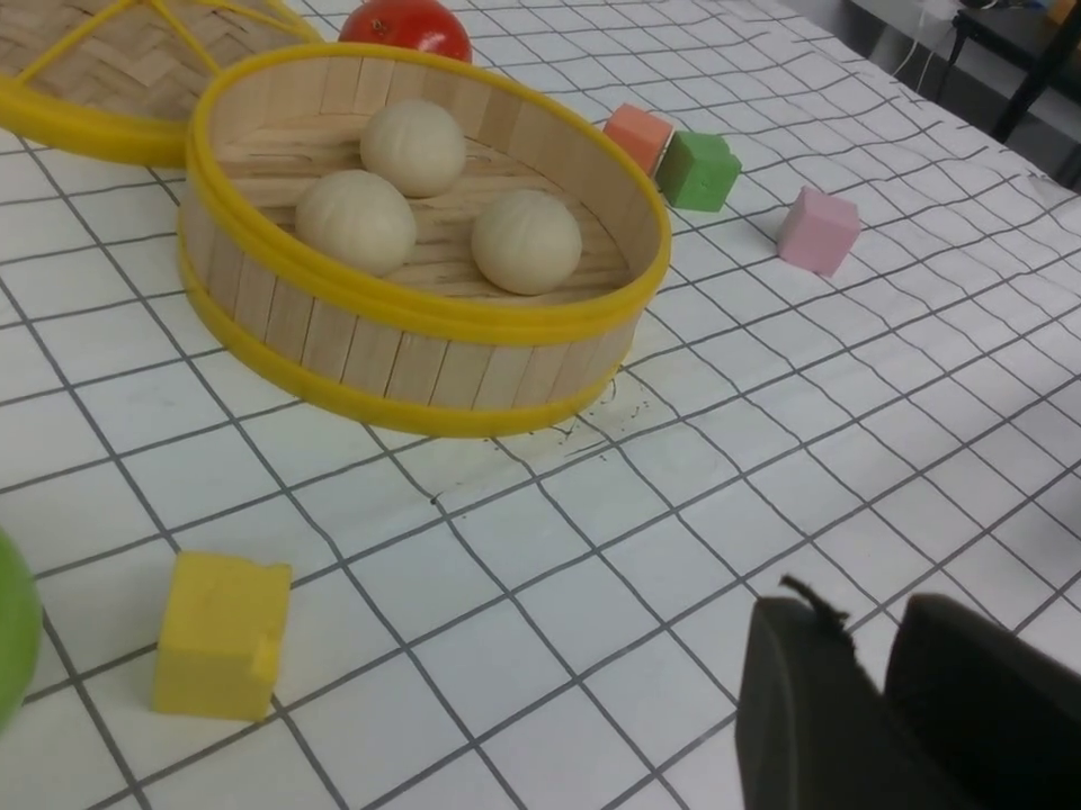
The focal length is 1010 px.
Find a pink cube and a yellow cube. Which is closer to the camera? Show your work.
Pink cube: at (820, 226), depth ≈ 60.4 cm
Yellow cube: at (224, 622), depth ≈ 29.5 cm
Compare the depths: 29.5 < 60.4
Closer to the camera: yellow cube
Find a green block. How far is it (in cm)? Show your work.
Location: (699, 170)
Edges: (679, 208), (716, 135)
Size in the image = √((716 − 679)² + (208 − 135)²) = 82 px
Real size ≈ 5.1 cm
Distance from the camera = focal length × real size ÷ size in the image = 1010 × 5.1 ÷ 82 = 62.8 cm
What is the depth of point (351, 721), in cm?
31.9
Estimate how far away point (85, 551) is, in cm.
33.9
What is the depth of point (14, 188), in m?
0.467
